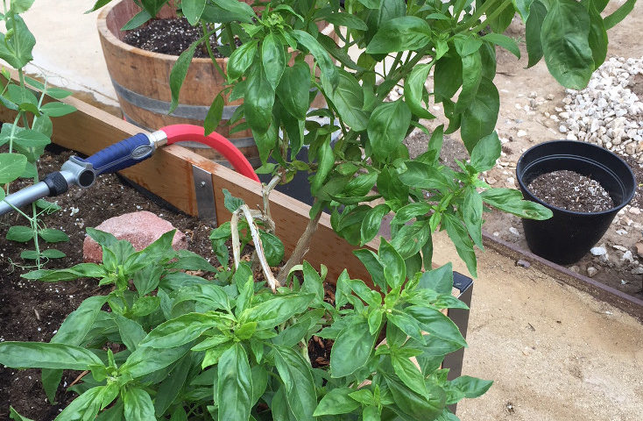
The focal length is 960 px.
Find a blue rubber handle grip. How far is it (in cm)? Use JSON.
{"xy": [122, 154], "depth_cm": 176.4}
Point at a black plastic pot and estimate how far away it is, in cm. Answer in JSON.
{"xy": [568, 223], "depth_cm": 248.9}
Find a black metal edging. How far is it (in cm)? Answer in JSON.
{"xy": [462, 324], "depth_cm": 157.7}
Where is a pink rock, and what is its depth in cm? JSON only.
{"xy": [133, 233], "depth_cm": 174.4}
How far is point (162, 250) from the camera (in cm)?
138.6
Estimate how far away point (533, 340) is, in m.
2.30
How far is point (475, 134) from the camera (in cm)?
139.1
